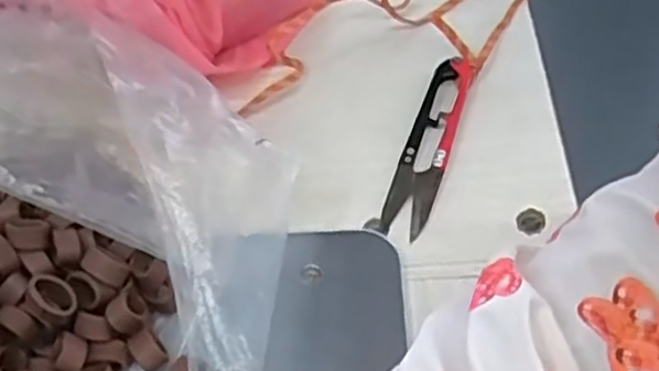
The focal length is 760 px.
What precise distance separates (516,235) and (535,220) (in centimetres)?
1.3

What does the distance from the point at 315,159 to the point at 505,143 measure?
0.302 ft

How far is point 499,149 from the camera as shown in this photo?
14.62 inches

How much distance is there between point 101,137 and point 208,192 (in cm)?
5.5

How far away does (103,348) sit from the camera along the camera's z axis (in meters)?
0.299

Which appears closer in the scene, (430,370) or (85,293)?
(430,370)

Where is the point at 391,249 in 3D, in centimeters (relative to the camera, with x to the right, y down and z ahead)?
(2.8, 2.8, 33.9)

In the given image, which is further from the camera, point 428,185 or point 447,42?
point 447,42

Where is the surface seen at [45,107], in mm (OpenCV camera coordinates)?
(-123, -34, 328)

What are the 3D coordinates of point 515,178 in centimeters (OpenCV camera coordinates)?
(8.6, -0.3, 35.8)

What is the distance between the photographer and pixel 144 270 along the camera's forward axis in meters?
0.314

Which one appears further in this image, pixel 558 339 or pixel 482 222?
pixel 482 222

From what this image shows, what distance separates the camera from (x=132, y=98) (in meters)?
0.315

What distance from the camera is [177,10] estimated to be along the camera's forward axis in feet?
1.202

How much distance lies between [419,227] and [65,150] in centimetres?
15.9

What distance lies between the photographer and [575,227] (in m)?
0.253

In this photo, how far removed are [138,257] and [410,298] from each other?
0.116 m

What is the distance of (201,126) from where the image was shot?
1.078 feet

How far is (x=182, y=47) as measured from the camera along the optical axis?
0.373 meters

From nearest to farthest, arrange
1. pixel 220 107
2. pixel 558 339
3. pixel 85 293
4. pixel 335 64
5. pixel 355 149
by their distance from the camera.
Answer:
pixel 558 339 → pixel 85 293 → pixel 220 107 → pixel 355 149 → pixel 335 64

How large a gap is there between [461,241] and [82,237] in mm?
165

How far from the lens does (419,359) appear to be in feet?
0.754

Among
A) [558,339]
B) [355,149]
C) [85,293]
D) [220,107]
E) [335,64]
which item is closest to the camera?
[558,339]
